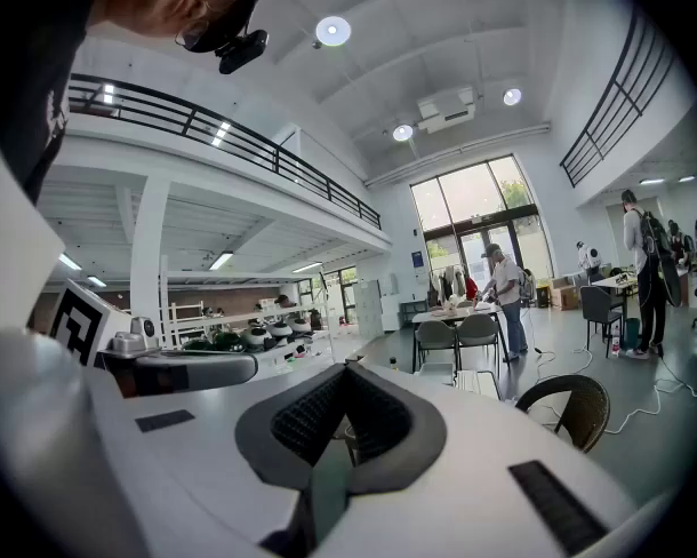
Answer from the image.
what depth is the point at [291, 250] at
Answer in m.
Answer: Around 4.52 m.
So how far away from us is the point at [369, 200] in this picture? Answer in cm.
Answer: 565 cm or so.
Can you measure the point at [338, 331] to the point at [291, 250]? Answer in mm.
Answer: That's roughly 3353 mm.
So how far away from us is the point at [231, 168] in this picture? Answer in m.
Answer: About 1.45 m.
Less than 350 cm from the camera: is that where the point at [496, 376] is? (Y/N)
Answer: Y
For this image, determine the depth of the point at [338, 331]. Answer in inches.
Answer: 243 in or so.
